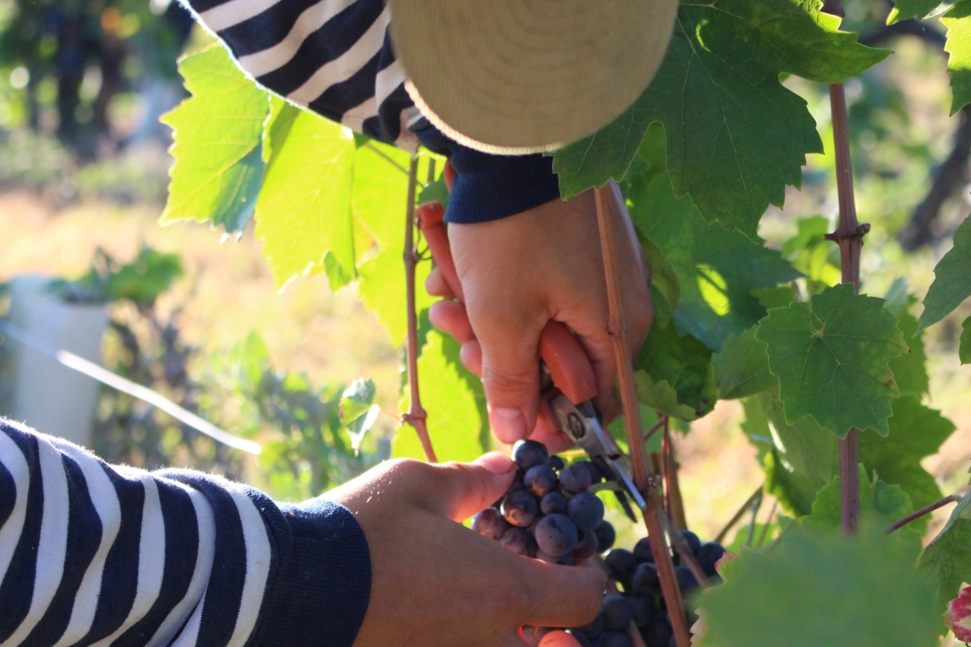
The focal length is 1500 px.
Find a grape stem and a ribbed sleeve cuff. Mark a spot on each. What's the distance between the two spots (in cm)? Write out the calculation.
Grape stem: pixel (846, 266), depth ≈ 69.4 cm
Ribbed sleeve cuff: pixel (499, 185), depth ≈ 74.7 cm
Difference in the image plane ≈ 16.9 cm
Depth difference = 74.7 - 69.4 = 5.3 cm
Distance = sqrt(difference in the image plane^2 + depth difference^2) = sqrt(16.9^2 + 5.3^2) = 17.7 cm
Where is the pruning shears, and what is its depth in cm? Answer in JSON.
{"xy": [553, 370], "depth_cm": 77.5}
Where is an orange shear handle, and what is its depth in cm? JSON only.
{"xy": [553, 332], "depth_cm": 77.2}
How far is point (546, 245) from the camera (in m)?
0.750
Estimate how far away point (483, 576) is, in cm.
66.2
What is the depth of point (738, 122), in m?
0.647
